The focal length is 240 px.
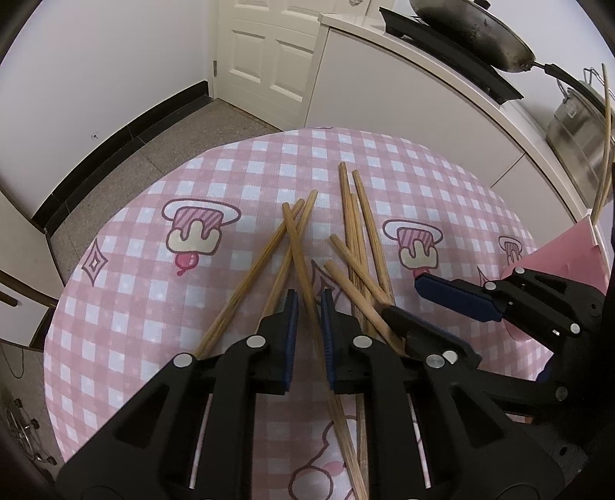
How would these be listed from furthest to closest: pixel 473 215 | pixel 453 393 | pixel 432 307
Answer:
pixel 473 215
pixel 432 307
pixel 453 393

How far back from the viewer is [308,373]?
110 millimetres

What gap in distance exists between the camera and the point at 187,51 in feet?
2.92

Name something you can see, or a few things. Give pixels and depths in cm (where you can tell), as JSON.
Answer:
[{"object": "cream panelled door", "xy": [268, 57], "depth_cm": 87.6}, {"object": "dark wok", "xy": [472, 30]}, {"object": "steel pot", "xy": [572, 127]}, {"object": "pink-and-white checked tablecloth", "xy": [238, 162], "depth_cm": 16.4}, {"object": "white counter", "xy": [404, 77], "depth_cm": 28.4}]

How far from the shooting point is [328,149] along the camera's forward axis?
0.613ft

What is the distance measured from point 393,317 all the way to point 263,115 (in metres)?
1.32

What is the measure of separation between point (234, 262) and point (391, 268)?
9.7 centimetres

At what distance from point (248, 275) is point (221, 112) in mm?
1406

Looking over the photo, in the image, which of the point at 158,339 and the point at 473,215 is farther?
the point at 473,215

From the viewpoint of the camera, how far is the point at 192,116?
1153 mm

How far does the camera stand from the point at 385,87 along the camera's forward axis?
314 millimetres

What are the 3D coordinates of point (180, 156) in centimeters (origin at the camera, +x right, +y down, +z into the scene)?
(-63.8, -39.9, 100.6)

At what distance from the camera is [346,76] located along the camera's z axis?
337 mm

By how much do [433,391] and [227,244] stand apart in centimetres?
12.5

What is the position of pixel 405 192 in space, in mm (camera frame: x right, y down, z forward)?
(78, -36, 181)

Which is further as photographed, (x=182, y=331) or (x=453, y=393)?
(x=182, y=331)

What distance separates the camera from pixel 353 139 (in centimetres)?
20.0

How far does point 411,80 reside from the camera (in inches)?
11.00
